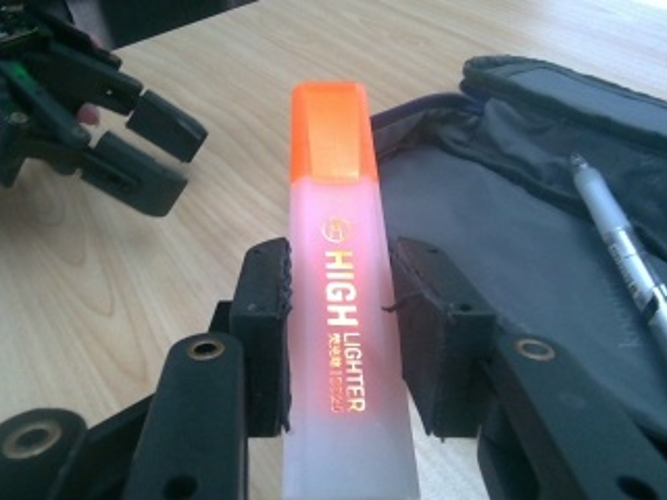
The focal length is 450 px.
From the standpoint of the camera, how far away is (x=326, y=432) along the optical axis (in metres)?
0.071

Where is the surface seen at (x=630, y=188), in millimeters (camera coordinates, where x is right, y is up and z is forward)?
(144, 30, 229)

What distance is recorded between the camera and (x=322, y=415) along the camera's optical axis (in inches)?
2.85

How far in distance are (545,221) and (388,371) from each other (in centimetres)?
18.3

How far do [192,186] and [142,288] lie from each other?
0.242ft

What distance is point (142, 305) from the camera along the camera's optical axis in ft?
0.677

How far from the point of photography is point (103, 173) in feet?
0.597

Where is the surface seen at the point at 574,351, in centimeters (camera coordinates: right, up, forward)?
(9.4, -4.0, 18.4)

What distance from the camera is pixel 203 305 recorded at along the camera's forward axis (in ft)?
0.677

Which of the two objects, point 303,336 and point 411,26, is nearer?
point 303,336

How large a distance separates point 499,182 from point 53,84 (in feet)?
0.768

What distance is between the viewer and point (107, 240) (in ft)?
0.764

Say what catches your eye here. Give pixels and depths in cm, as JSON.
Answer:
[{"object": "slim silver pen", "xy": [640, 290], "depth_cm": 19.0}, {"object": "translucent orange plastic highlighter", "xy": [340, 313], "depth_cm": 8.2}]

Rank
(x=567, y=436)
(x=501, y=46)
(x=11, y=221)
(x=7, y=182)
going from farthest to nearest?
(x=501, y=46)
(x=11, y=221)
(x=7, y=182)
(x=567, y=436)

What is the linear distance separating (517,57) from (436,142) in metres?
0.117

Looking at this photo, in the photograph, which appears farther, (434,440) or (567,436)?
(434,440)

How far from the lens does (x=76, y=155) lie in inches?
6.84

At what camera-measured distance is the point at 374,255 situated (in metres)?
0.090
